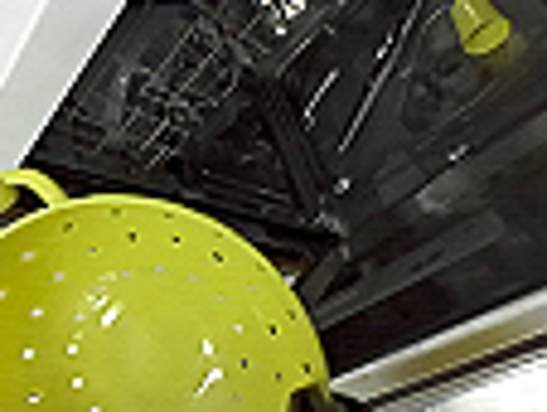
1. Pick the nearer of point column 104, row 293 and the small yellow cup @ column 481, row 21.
Point column 104, row 293, I think.
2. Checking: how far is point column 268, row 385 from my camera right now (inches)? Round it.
The camera is 6 inches from point column 268, row 385.
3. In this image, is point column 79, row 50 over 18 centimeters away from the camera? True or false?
True
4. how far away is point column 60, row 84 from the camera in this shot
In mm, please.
The depth is 265 millimeters.
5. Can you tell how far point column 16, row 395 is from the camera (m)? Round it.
The camera is 0.16 meters from point column 16, row 395.
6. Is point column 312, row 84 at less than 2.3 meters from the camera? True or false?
True
